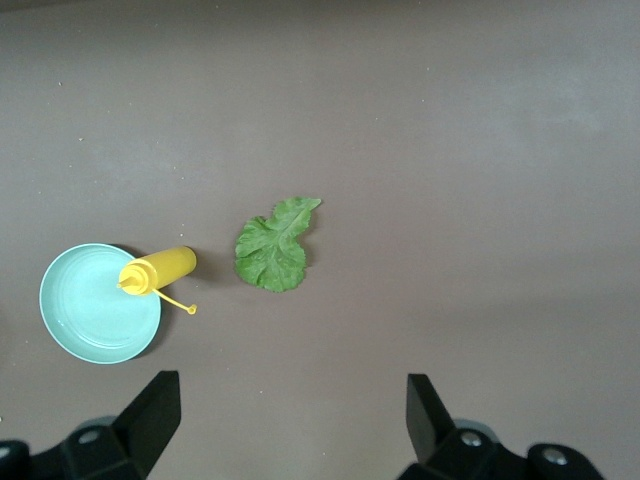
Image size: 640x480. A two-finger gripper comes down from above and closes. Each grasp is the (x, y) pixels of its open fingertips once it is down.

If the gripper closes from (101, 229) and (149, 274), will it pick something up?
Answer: No

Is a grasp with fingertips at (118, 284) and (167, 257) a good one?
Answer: Yes

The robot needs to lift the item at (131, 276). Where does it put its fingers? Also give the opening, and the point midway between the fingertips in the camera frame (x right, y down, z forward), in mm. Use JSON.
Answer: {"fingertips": [[115, 258], [173, 296]], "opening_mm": 89, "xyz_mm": [-226, 45, 490]}

